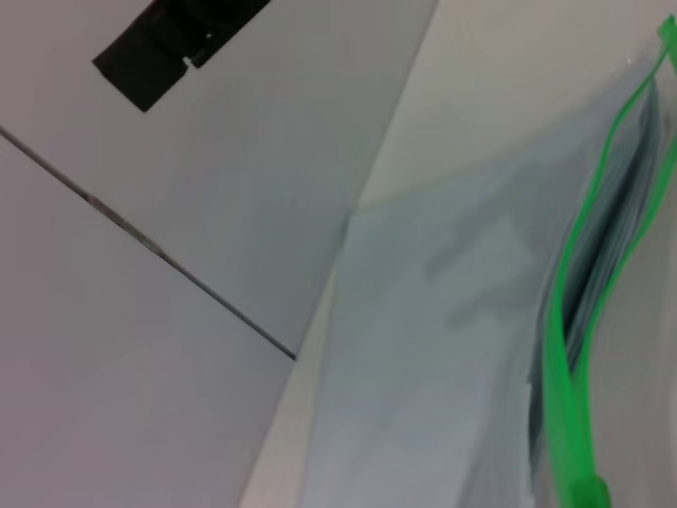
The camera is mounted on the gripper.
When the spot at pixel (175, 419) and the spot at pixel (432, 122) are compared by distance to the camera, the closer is the spot at pixel (175, 419).
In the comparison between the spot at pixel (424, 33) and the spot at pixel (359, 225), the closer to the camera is the spot at pixel (359, 225).
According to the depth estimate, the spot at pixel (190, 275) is 354 mm from the camera.
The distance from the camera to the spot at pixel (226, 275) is 372 mm.
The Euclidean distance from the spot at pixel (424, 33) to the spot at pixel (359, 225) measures 186 mm.
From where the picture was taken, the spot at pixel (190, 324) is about 352 mm away.
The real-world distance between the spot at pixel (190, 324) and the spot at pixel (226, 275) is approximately 36 mm.
